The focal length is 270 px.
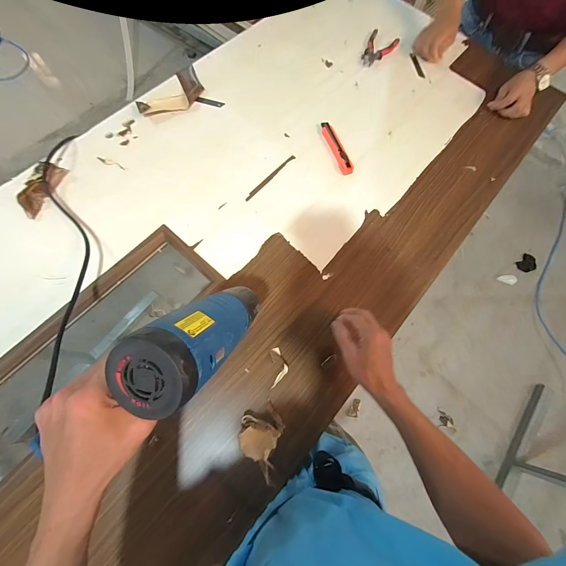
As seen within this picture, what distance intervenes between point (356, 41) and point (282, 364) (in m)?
0.980

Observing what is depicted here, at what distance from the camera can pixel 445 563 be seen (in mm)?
217

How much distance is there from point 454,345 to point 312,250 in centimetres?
128.7

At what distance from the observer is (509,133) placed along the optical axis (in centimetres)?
74.4

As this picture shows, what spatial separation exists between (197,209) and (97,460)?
0.498 meters

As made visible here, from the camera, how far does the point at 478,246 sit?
1.639 meters

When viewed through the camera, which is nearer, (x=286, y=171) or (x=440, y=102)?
(x=286, y=171)

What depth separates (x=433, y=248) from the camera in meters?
0.609

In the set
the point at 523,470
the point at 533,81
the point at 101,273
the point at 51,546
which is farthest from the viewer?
the point at 523,470

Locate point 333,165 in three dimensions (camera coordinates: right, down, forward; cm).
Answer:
(12.2, -28.6, 66.8)

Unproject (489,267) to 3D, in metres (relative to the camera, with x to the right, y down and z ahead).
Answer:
(1.212, -0.093, 1.615)

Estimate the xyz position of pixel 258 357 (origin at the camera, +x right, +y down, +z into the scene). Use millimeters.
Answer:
(-46, 137, 509)

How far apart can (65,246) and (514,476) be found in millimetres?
1917

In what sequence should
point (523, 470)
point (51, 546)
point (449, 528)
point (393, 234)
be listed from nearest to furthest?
point (51, 546)
point (449, 528)
point (393, 234)
point (523, 470)

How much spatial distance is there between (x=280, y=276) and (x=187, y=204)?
0.879 ft

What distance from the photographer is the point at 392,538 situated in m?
0.260

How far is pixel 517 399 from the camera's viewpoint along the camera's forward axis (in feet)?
4.587

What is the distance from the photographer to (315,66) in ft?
2.608

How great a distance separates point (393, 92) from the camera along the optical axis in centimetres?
77.7

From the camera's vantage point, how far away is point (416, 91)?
795 millimetres

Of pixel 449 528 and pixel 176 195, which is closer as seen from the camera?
pixel 449 528

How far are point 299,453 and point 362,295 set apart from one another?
0.316 metres

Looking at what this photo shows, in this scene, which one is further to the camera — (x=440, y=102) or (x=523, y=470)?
(x=523, y=470)
